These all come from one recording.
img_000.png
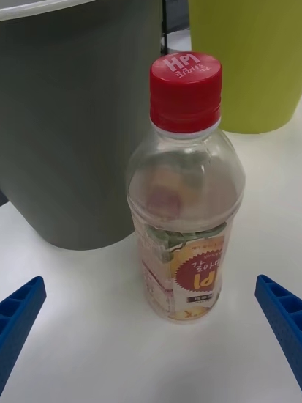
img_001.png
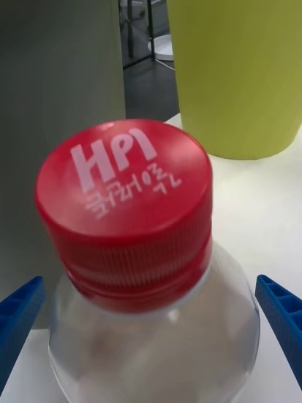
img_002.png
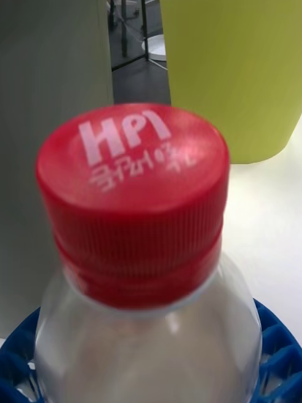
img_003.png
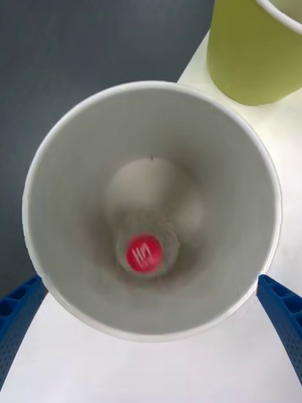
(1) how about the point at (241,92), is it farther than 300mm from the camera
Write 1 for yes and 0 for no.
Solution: 1
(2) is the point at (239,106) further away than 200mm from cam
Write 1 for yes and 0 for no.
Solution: 1
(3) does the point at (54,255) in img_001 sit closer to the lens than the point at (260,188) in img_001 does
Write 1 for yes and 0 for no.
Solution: 1
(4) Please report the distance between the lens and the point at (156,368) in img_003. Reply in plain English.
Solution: The depth is 454mm.
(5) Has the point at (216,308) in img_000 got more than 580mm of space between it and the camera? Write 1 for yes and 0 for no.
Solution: 0
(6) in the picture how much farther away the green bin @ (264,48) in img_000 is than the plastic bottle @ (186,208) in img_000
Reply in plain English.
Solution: Roughly 186mm farther from the camera.
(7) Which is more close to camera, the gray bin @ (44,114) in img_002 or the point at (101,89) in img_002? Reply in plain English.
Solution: The gray bin @ (44,114) in img_002 is closest.
